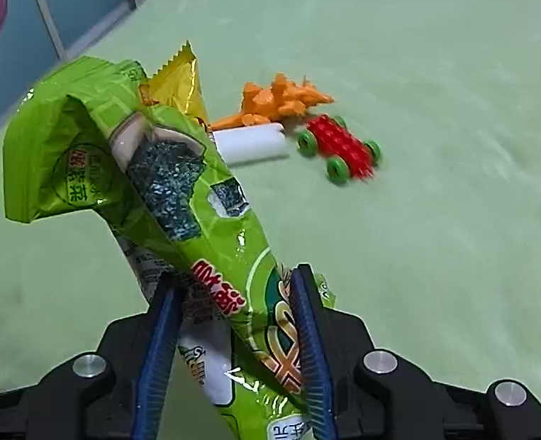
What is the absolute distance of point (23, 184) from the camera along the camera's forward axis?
89mm

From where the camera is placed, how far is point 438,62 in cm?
42.0

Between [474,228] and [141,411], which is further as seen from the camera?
[474,228]

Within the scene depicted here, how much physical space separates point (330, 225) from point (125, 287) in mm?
137

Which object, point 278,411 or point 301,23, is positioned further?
point 301,23

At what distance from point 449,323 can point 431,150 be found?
0.507ft

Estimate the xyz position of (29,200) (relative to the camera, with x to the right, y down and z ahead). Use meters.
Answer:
(-0.055, -0.004, 0.089)

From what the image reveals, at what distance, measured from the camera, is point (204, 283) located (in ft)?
0.322

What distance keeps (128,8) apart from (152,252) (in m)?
2.142

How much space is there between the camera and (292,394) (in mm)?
113

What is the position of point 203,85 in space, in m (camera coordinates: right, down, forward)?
(-0.069, -0.139, 0.434)

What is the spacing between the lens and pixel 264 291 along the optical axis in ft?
0.359

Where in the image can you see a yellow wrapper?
(173, 82)

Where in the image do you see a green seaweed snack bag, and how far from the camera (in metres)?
(162, 196), 0.094 metres

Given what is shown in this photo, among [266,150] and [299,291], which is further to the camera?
[266,150]

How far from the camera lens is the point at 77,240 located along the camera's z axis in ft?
0.978

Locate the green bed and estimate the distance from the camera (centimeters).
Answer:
[481, 146], 32.0 centimeters

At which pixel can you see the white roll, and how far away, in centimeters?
(251,143), 33.7 centimeters

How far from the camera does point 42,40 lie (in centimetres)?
132.9

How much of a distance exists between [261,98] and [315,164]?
74 mm

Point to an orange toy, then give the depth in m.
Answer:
[283,100], 0.346 m

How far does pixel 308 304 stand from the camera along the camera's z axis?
10.1cm
